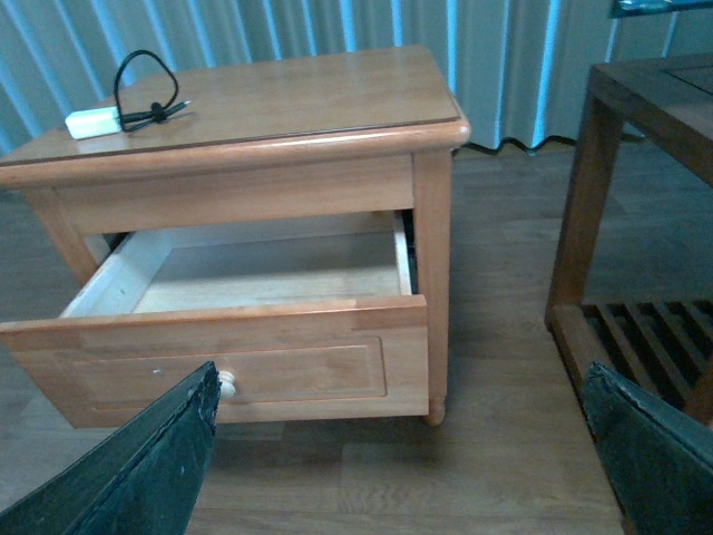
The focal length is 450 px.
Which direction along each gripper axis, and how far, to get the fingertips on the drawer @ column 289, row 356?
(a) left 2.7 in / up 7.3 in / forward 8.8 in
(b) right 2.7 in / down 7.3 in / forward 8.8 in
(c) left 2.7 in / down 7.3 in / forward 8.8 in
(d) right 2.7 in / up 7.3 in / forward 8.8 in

(c) left 2.7 in / down 7.3 in / forward 8.8 in

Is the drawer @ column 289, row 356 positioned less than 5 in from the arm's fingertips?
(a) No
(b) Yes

(a) No

